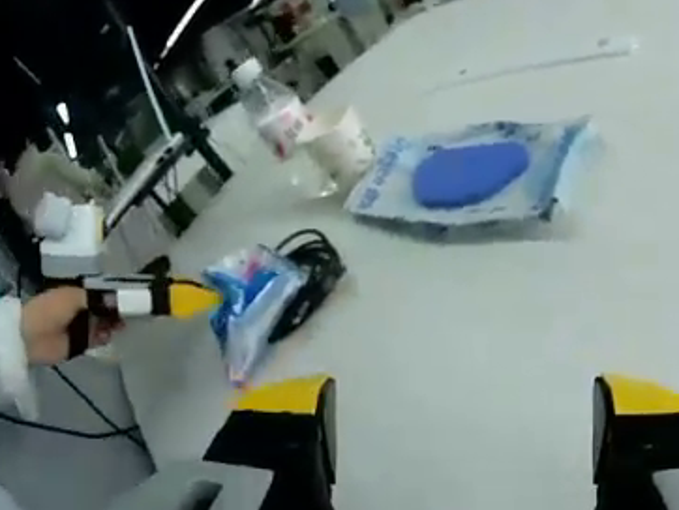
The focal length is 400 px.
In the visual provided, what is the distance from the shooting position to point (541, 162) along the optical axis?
257 mm

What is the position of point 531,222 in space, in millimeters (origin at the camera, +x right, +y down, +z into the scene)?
(126, -20, 238)

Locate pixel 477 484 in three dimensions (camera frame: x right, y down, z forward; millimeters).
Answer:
(55, 110, 156)

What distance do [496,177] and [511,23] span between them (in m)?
0.453

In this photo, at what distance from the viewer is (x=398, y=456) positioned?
19.3 centimetres

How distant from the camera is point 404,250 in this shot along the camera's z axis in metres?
0.306

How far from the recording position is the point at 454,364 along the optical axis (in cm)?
20.9

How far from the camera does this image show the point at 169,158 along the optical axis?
2.385ft

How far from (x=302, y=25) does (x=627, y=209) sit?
5743 millimetres

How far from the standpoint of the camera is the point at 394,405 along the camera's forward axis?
0.217m

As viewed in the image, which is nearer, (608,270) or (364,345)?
(608,270)

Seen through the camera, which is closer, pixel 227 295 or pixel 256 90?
pixel 227 295

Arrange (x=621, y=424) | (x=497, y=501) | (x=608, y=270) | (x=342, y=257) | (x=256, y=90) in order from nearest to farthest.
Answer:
(x=621, y=424)
(x=497, y=501)
(x=608, y=270)
(x=342, y=257)
(x=256, y=90)

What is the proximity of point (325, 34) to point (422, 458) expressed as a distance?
209.20 inches

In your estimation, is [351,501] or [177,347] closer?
[351,501]

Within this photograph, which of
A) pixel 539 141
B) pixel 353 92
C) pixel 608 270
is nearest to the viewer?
pixel 608 270

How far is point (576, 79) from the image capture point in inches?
12.34

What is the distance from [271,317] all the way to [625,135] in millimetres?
309

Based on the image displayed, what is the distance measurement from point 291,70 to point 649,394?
5.507m

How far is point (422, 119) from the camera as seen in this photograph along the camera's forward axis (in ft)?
1.486

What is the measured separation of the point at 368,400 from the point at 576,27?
0.512m

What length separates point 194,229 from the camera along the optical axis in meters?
0.754

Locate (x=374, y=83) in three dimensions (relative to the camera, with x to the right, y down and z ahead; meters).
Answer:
(0.055, -0.324, 0.703)
